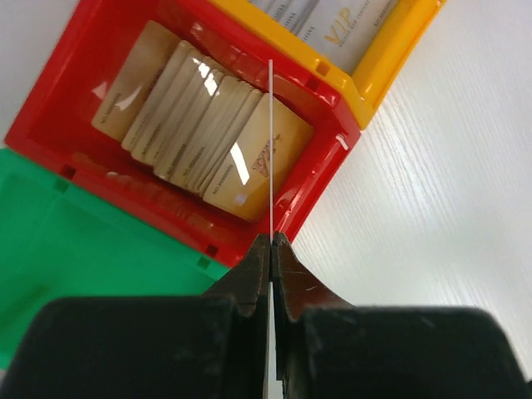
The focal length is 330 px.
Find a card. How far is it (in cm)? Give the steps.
Location: (238, 189)
Edge pixels: (229, 212), (290, 111)
Apparent size = √((290 − 229)² + (212 − 111)²) = 118 px
Physical size ≈ 8.8 cm
Distance = focal length × physical size / apparent size = 330 × 8.8 / 118 = 24.6 cm
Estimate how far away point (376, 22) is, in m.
0.24
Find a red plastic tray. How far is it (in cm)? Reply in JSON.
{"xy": [52, 132], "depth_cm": 18.7}
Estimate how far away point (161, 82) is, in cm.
22.4
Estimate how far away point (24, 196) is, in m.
0.18
